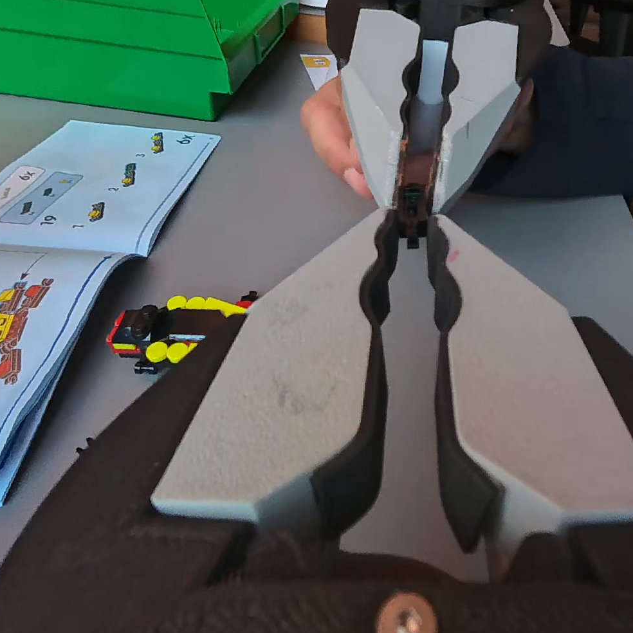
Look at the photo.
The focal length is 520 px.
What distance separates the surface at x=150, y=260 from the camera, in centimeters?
28.8 cm.
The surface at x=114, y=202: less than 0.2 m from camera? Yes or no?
no
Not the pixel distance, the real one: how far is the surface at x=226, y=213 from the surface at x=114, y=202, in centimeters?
That's roughly 6.0 cm.
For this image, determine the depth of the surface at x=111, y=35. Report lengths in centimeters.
It's 35.2 cm away.
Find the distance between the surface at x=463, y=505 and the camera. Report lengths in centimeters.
It's roughly 7.5 cm from the lens.
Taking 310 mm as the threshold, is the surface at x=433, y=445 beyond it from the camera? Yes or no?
no
